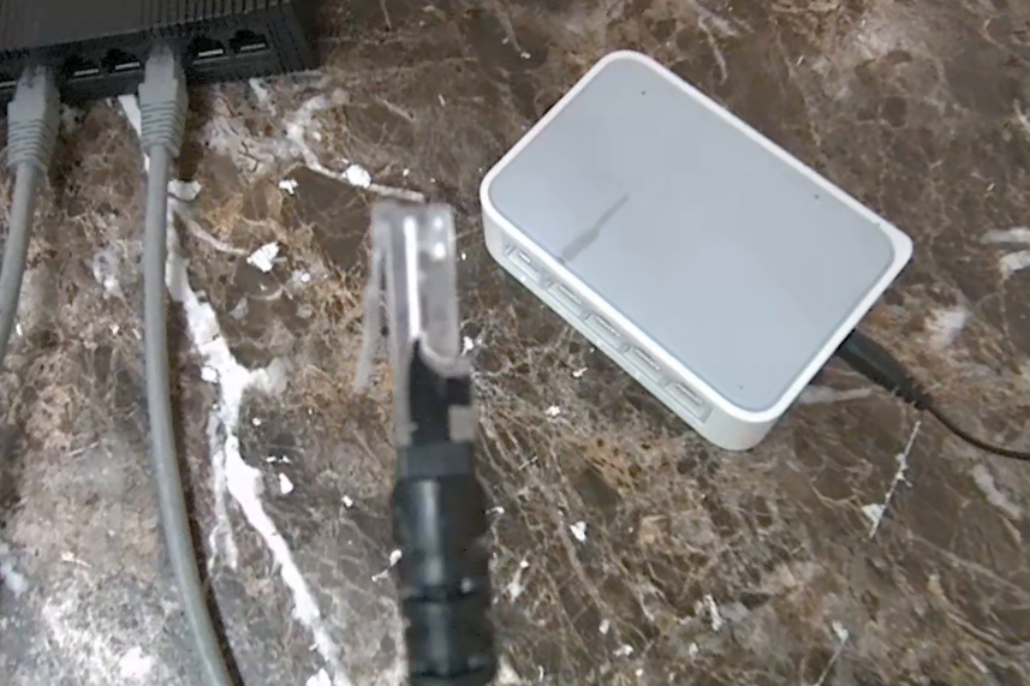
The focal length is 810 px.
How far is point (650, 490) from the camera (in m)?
0.223
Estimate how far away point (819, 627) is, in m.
0.208
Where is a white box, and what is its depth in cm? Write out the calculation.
Position in the image: (689, 244)
Edges: (541, 120), (829, 356)
Apparent span = sqrt((829 - 541)**2 + (356 - 120)**2) = 372 px
True span ~ 10.2 cm
Depth = focal length * true span / apparent span = 810 * 10.2 / 372 = 22.2 cm
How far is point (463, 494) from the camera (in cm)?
8.1
